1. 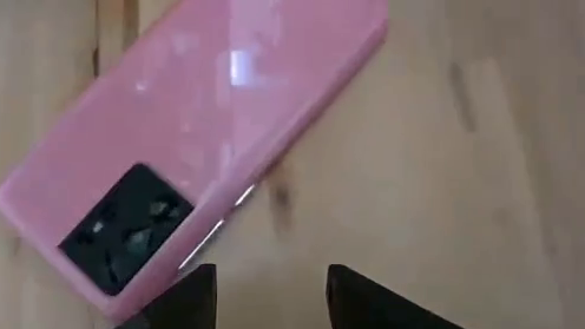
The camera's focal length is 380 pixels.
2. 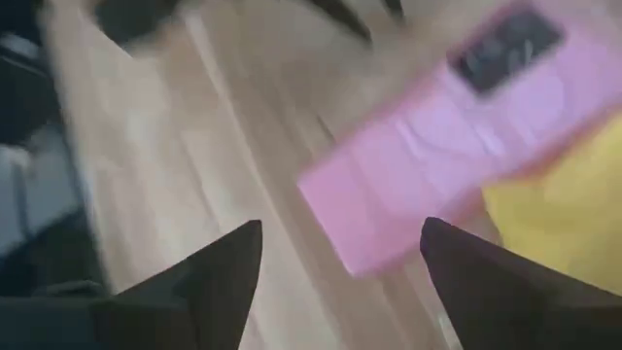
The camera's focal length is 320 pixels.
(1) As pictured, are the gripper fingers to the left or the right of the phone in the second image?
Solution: Left
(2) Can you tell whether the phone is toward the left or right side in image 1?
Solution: Left
